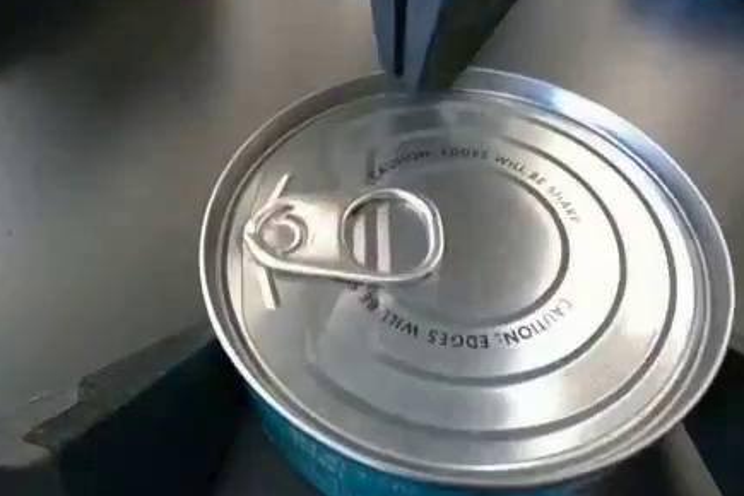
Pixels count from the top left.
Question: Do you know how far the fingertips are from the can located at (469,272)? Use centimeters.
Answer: Around 2.9 cm, I'd say.

